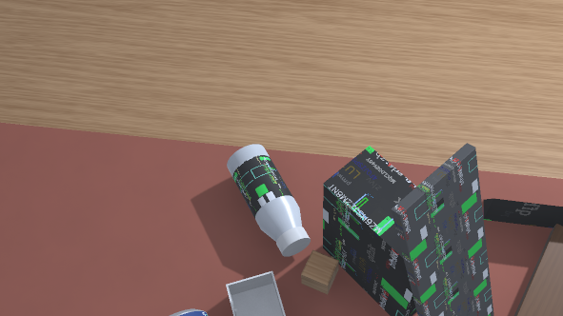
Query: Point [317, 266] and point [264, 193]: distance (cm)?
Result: 8.5
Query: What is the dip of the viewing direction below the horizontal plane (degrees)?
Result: 59
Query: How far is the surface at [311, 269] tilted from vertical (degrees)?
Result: 90
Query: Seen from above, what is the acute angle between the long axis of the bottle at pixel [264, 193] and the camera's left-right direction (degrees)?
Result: 63
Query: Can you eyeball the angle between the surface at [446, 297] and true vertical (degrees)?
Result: 20
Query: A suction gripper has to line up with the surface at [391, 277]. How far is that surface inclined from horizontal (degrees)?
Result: 90
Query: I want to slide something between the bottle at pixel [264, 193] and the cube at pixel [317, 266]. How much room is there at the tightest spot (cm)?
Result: 1.1
